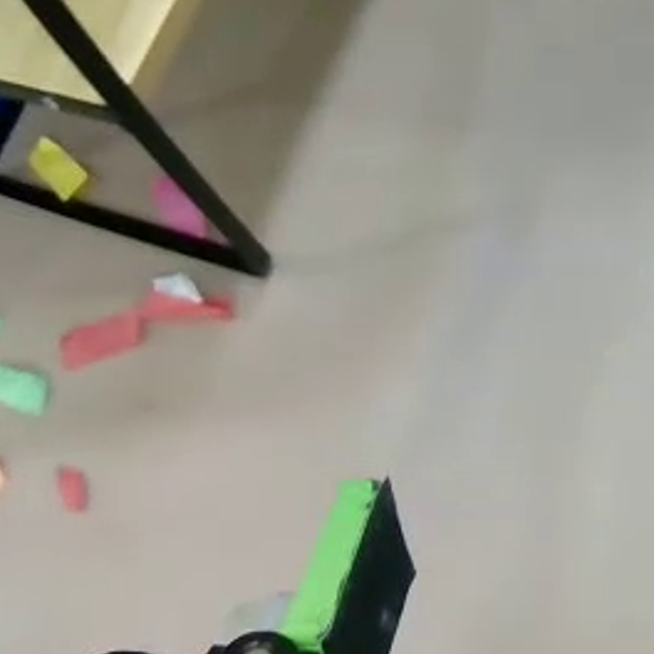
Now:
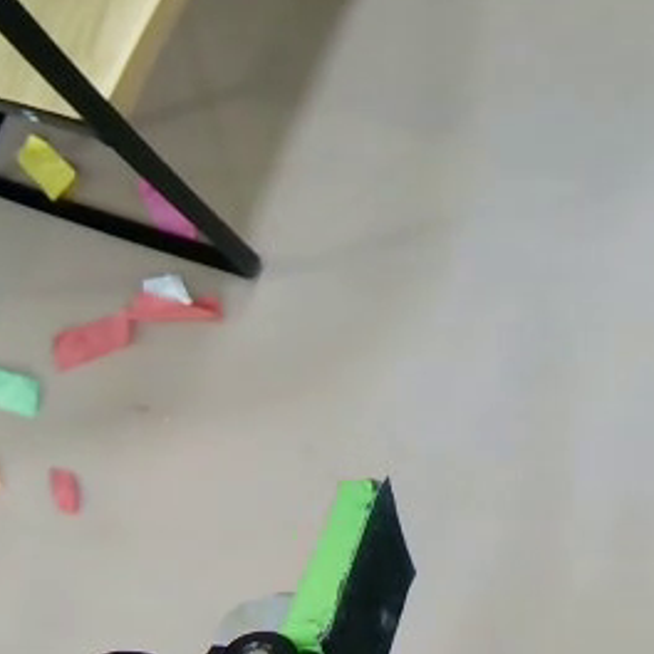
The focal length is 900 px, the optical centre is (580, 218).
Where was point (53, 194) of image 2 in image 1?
[64, 195]
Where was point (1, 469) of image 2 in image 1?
[7, 467]
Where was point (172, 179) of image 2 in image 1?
[188, 170]
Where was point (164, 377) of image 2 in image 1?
[174, 375]
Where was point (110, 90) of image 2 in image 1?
[131, 76]
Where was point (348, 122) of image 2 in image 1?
[359, 125]
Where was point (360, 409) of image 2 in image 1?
[370, 406]
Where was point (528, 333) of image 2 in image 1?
[538, 329]
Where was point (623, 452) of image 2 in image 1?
[632, 446]
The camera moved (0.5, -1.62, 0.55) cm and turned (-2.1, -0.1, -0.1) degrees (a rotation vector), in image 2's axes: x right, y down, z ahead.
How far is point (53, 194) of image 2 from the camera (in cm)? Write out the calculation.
Same point in image 1: (64, 195)
Lens distortion: too large to triangulate
Depth by eye ≈ 44.0 cm
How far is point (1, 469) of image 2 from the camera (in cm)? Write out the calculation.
Same point in image 1: (7, 467)
Lens distortion: too large to triangulate
Depth by eye ≈ 38.5 cm
